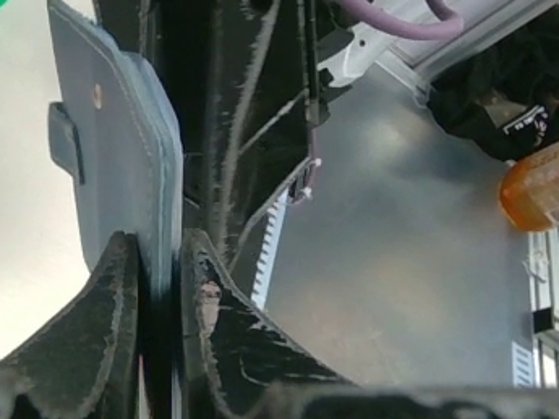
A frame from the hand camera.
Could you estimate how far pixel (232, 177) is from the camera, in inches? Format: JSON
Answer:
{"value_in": 7.7}
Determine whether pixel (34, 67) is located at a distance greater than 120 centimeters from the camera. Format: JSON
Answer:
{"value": false}
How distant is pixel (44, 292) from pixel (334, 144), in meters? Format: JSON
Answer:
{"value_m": 0.399}
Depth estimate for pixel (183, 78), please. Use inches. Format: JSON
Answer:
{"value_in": 8.1}
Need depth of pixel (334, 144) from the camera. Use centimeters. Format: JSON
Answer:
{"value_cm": 80.2}
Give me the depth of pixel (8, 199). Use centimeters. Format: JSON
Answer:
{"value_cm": 51.6}
